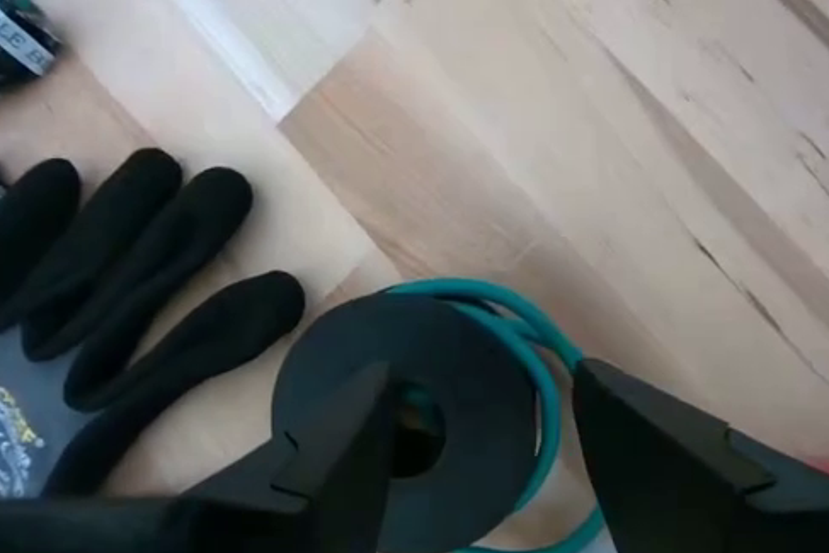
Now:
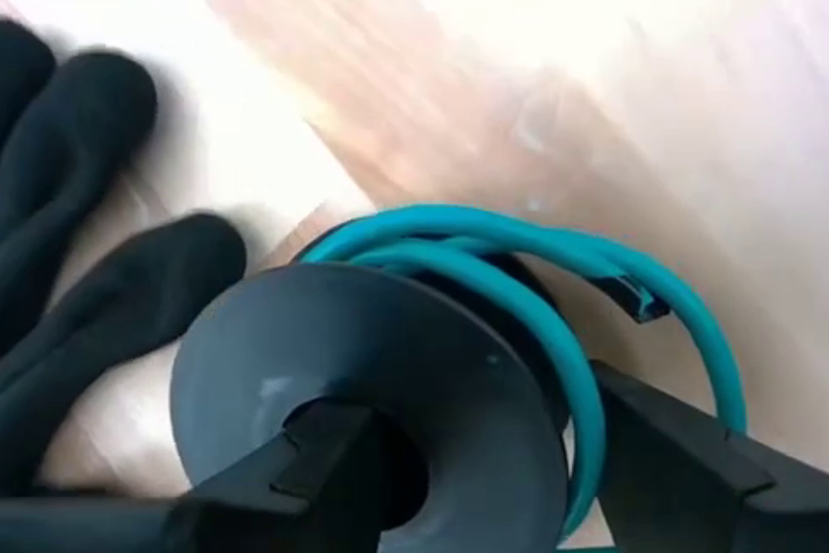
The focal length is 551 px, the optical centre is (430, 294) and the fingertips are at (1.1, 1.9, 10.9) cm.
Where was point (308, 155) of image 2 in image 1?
[352, 235]
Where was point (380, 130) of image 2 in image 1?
[400, 220]
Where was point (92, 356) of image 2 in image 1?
[187, 373]
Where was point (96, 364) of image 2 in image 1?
[189, 380]
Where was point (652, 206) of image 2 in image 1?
[572, 267]
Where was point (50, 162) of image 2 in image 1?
[172, 240]
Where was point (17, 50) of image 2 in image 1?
[161, 166]
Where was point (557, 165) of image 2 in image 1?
[513, 243]
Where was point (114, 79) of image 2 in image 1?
[231, 186]
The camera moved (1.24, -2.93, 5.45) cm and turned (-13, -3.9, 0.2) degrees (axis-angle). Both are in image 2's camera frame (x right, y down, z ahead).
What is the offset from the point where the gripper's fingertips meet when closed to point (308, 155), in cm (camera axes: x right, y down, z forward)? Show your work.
In image 1: (352, 235)
Lens distortion: small
With the camera's turn undone = (352, 235) rotated by (13, 3.9, -0.2) degrees = (387, 104)
Shift in x = 387 − 308 = 79 px
Pixels from centre = 387 − 430 = -43 px
Depth = (focal length × move right − pixels from centre × move ahead) / shift = (551 × 1.24 − (-43) × 5.45) / 79 = (683.24 − (-234.35)) / 79 = 917.59 / 79 = 11.6 cm
Right of the camera = (x − centre x) × depth / focal length = (308 − 430) × 11.6 / 551 = -2.6 cm
Down from the camera = (y − centre y) × depth / focal length = (155 − 294) × 11.6 / 551 = -2.9 cm
From the fingertips = (right, down, depth) − fingertips = (-2.6, -2.9, 11.6) − (1.1, 1.9, 10.9) = (-3.7, -4.8, 0.7) cm
If I closed now, would that point be between the fingertips? no
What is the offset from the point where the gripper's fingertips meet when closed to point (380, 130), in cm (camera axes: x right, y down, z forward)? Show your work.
In image 1: (400, 220)
Lens distortion: small
With the camera's turn undone = (400, 220) rotated by (13, 3.9, -0.2) degrees = (437, 87)
Shift in x = 437 − 380 = 57 px
Pixels from centre = 437 − 430 = 7 px
Depth = (focal length × move right − pixels from centre × move ahead) / shift = (551 × 1.24 − 7 × 5.45) / 57 = (683.24 − 38.15) / 57 = 645.09 / 57 = 11.3 cm
Right of the camera = (x − centre x) × depth / focal length = (380 − 430) × 11.3 / 551 = -1.0 cm
Down from the camera = (y − centre y) × depth / focal length = (130 − 294) × 11.3 / 551 = -3.4 cm
From the fingertips = (right, down, depth) − fingertips = (-1.0, -3.4, 11.3) − (1.1, 1.9, 10.9) = (-2.1, -5.3, 0.4) cm
If I closed now, would that point be between the fingertips? no
